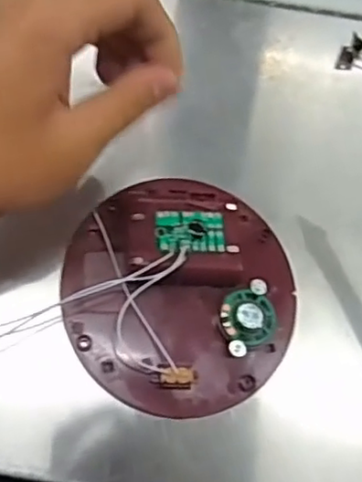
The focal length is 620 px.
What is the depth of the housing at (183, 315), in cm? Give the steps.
Endpoints: (178, 178), (178, 419)
Real size ≈ 12.4 cm
Size in pixels = 419 - 178 = 241 px
Depth = focal length × real size / size in pixels = 620 × 12.4 / 241 = 31.9 cm
